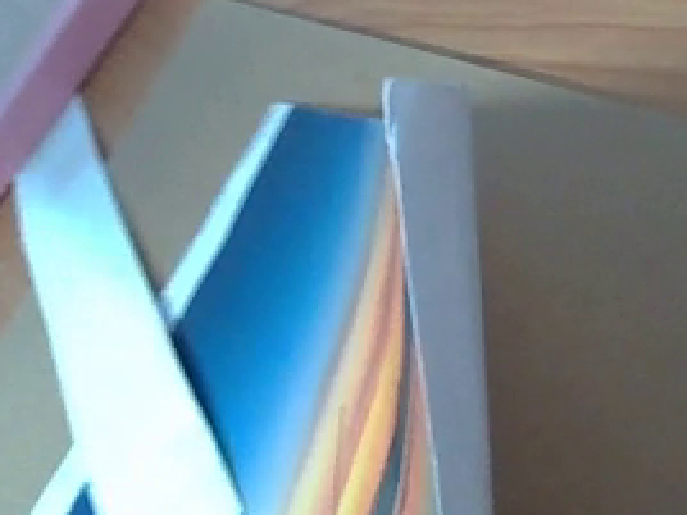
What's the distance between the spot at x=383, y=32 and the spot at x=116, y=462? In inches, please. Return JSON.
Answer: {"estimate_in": 6.4}
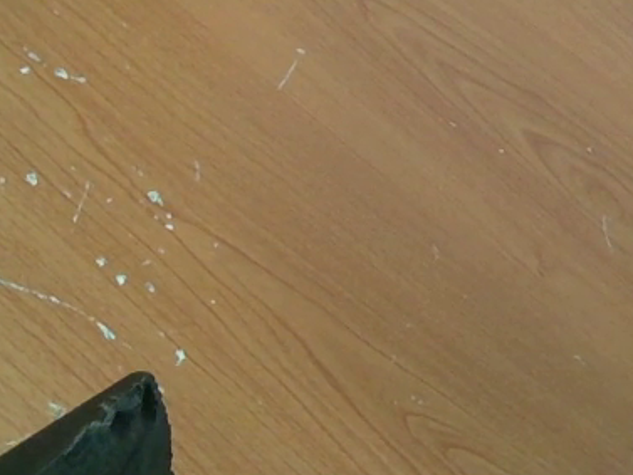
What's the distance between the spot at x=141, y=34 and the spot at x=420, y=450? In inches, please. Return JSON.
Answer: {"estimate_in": 10.3}
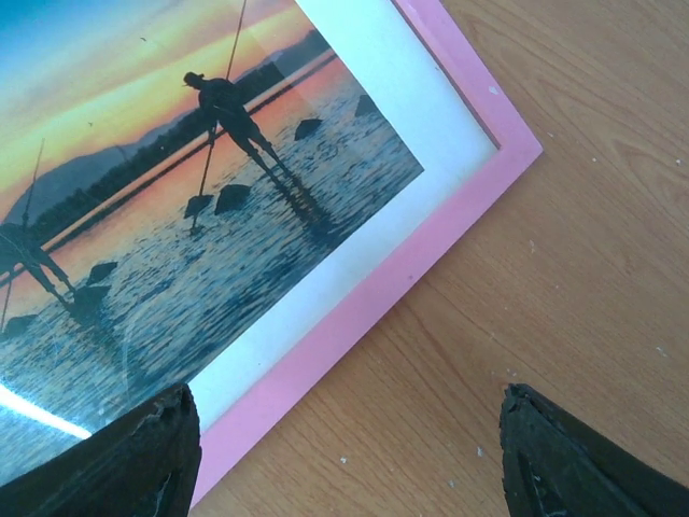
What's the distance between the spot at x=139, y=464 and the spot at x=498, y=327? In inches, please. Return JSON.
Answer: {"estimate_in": 8.6}
